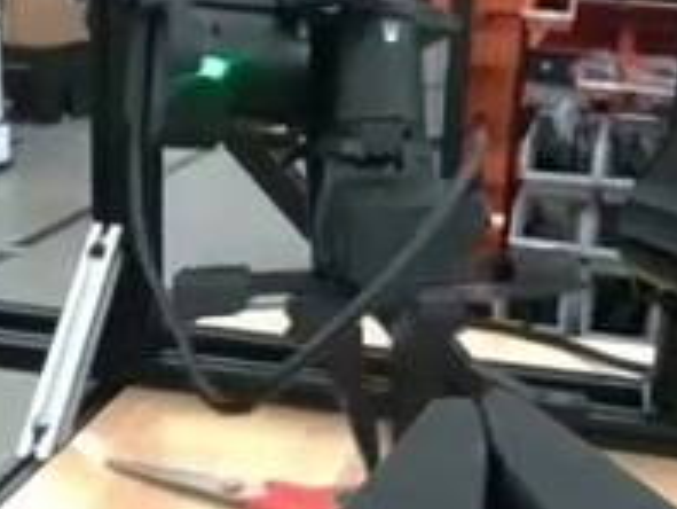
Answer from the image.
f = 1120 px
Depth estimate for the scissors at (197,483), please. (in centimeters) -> around 59.6 centimeters
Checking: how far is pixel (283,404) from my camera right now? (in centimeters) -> around 69.5 centimeters
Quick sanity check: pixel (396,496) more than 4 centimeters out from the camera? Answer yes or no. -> yes
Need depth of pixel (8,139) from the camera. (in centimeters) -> around 410.1 centimeters
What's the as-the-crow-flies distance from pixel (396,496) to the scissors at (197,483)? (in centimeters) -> around 53.3 centimeters
